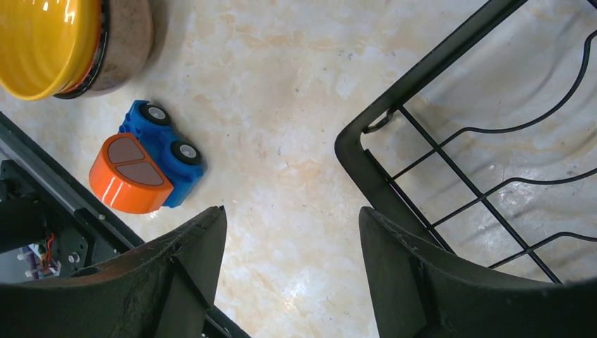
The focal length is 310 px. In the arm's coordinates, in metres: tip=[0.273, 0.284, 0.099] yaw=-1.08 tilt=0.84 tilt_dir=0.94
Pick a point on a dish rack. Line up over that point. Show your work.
Dish rack: pixel (380, 186)
Spot straight below the gripper: (341, 185)
Error right in the picture ≈ 0.029 m
Error up in the picture ≈ 0.001 m
Picture right, in the arm's axes = (cos(yaw), sin(yaw)) = (cos(-1.08), sin(-1.08)) = (0.471, -0.882)
Picture up, in the arm's axes = (-sin(yaw), cos(yaw)) = (0.882, 0.471)
Move = error right × picture right + error up × picture up = 0.029 × (0.471, -0.882) + 0.001 × (0.882, 0.471) = (0.015, -0.025) m
Target = tip + move = (0.273, 0.284) + (0.015, -0.025) = (0.288, 0.259) m
Distance to move = √(0.015² + (-0.025)²) = 0.029 m
Lined up before the move (within 0.02 m)? 0.029 ≥ 0.02, so no
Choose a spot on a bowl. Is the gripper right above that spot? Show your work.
Bowl: pixel (51, 27)
Spot straight below the gripper: (341, 185)
Error right in the picture ≈ -0.231 m
Error up in the picture ≈ 0.121 m
Picture right, in the arm's axes = (cos(yaw), sin(yaw)) = (cos(-1.08), sin(-1.08)) = (0.471, -0.882)
Picture up, in the arm's axes = (-sin(yaw), cos(yaw)) = (0.882, 0.471)
Move = error right × picture right + error up × picture up = -0.231 × (0.471, -0.882) + 0.121 × (0.882, 0.471) = (-0.002, 0.261) m
Target = tip + move = (0.273, 0.284) + (-0.002, 0.261) = (0.271, 0.545) m
Distance to move = √((-0.002)² + 0.261²) = 0.261 m
Lined up (within 0.02 m)? 0.261 ≥ 0.02, so no
